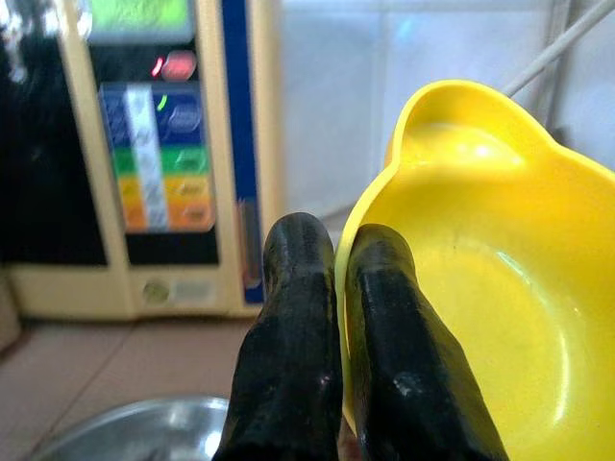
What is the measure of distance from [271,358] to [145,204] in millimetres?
250

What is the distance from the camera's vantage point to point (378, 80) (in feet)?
1.361

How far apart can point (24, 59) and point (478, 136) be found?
0.278m

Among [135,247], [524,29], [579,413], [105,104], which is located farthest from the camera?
[524,29]

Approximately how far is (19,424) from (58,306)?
9.3 cm

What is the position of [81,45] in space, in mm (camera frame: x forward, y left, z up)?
(244, 147, 118)

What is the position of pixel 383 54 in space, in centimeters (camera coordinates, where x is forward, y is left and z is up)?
(40.7, -7.8, 18.8)

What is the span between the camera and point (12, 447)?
22.4 centimetres

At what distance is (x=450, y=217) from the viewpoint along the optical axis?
14.7 centimetres

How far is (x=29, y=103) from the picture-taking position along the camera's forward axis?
10.01 inches

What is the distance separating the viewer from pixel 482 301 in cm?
14.5

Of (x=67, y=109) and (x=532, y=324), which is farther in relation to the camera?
(x=67, y=109)

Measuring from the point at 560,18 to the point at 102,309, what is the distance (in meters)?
0.514

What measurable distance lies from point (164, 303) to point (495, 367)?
0.248 m

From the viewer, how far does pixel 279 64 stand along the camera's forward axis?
11.10 inches

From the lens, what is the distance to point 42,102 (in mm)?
254

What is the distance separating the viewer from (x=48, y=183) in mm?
272

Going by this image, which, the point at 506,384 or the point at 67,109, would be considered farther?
the point at 67,109

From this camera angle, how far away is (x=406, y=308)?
65 millimetres

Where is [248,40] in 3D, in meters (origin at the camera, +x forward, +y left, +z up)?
(0.246, 0.040, 0.122)

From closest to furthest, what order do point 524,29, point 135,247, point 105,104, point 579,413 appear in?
point 579,413, point 105,104, point 135,247, point 524,29

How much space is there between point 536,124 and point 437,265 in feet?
0.193

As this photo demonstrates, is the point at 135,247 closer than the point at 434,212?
No
